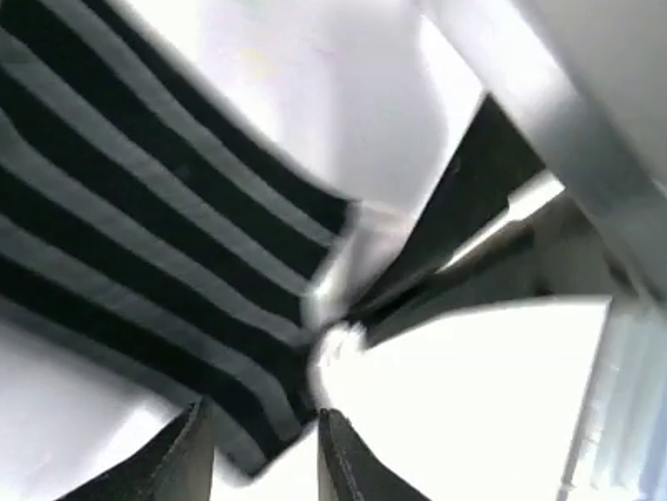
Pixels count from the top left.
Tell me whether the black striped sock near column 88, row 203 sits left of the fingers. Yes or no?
yes
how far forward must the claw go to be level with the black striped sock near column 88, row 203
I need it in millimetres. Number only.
52
